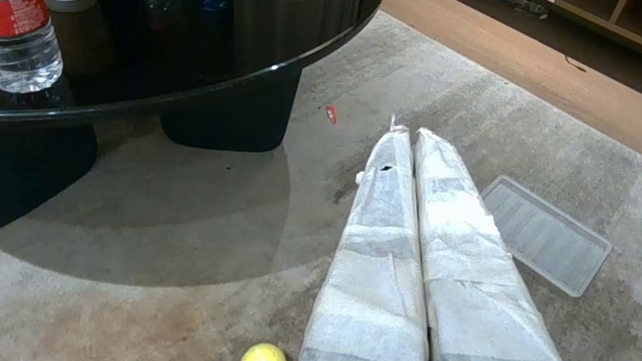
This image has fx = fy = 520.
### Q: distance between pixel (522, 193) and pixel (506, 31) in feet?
2.6 feet

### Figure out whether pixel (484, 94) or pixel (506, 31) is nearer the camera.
Pixel (484, 94)

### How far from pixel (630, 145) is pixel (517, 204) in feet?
1.5 feet

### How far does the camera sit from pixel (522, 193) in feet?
3.6 feet

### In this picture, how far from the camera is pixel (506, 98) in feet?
4.5 feet

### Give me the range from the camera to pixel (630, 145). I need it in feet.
4.2 feet

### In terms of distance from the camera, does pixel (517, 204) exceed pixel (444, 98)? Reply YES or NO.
NO

